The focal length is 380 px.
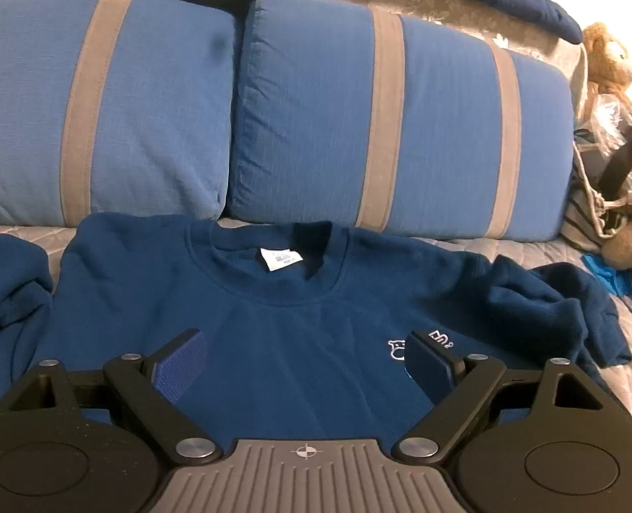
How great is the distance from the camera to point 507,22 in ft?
1.76

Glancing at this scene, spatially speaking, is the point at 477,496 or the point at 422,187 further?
the point at 422,187

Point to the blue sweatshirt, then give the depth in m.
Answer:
(288, 342), 0.300 m

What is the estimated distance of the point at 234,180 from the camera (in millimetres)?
453

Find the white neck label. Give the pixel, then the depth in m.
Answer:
(281,258), 0.402 m

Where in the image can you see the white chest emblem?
[397, 347]

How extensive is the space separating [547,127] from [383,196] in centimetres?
33.3

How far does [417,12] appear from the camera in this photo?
52.2 cm

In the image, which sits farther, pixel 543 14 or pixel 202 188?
pixel 543 14

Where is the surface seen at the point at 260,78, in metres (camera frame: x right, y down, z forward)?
(-0.065, -0.214, 0.414)

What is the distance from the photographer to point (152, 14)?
359 millimetres

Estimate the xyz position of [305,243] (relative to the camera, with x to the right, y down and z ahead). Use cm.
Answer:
(-1.2, -1.5, 41.7)

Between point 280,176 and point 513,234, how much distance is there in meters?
0.39

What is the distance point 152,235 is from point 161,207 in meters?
0.09

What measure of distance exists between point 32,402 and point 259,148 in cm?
40.3

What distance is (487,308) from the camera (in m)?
0.36

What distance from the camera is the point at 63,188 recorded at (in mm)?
364

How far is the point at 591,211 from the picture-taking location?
53.1 centimetres

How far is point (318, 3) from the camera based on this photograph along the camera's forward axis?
1.368ft

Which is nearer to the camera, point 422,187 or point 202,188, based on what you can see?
point 202,188
